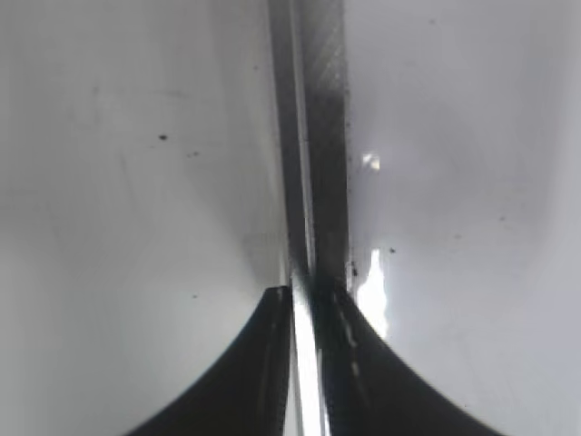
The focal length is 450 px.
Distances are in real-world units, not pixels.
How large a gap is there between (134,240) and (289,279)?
1.78 inches

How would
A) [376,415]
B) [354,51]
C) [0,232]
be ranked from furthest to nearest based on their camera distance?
1. [0,232]
2. [354,51]
3. [376,415]

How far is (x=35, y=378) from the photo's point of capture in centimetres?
14.3

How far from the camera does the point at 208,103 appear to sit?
0.113 m

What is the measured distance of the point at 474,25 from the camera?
0.341 feet

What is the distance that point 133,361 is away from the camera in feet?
0.462

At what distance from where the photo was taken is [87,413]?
0.148 metres

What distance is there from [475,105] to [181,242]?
0.282ft

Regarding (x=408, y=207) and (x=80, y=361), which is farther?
(x=80, y=361)

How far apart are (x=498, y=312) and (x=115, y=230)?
11.2 cm

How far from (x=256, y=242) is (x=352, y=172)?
0.034 metres

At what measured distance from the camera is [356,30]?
0.337 feet

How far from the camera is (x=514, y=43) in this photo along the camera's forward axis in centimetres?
10.7

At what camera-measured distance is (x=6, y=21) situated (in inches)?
4.29

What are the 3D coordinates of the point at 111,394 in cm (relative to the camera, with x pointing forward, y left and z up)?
(14.5, 5.8, -6.2)

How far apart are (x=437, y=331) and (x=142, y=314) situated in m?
0.087

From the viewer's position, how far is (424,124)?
0.361ft

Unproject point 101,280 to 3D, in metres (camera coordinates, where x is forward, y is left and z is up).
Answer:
(0.132, 0.055, -0.023)

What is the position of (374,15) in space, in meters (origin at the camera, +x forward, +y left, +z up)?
(0.102, -0.019, 0.042)

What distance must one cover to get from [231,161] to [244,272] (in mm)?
33

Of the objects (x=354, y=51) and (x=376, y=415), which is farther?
(x=354, y=51)

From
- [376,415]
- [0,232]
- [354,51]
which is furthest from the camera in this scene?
[0,232]

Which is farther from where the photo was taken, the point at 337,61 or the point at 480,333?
the point at 480,333
